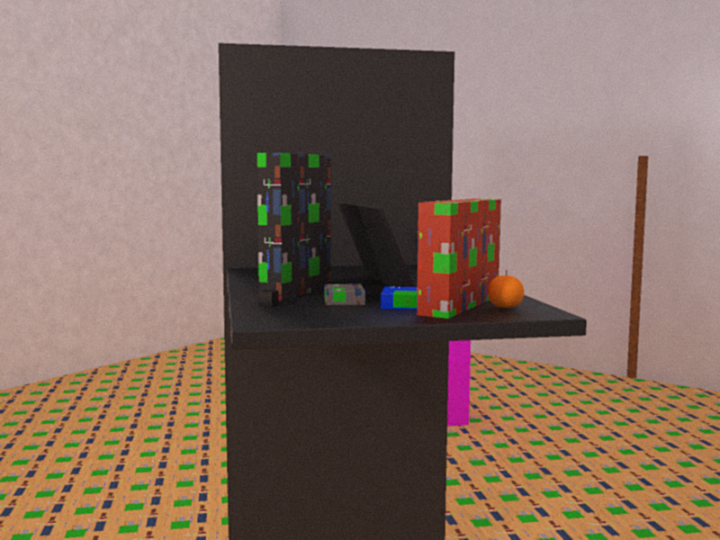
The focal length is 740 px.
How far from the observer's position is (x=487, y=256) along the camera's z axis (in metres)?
1.425

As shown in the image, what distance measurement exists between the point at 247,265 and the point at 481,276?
762 mm

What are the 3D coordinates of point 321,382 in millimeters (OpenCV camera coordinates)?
(-105, 309, 2027)

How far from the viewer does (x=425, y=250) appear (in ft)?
4.186

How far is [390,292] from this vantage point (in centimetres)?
137.5

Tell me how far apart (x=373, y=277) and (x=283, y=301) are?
35.7 centimetres

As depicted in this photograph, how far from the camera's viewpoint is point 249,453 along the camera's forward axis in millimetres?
2015

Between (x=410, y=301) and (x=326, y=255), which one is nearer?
(x=410, y=301)

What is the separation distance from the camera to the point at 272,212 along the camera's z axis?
1428 millimetres

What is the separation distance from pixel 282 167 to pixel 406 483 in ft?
3.634

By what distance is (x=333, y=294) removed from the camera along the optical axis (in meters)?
1.394

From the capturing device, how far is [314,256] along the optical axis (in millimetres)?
1546

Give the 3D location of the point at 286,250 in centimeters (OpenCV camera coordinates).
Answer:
(-14.4, -3.8, 144.6)

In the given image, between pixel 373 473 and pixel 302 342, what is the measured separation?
3.367 ft

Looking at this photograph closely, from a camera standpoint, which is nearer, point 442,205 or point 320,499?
point 442,205

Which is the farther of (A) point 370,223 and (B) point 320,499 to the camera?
(B) point 320,499

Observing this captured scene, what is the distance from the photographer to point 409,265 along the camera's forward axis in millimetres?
2003
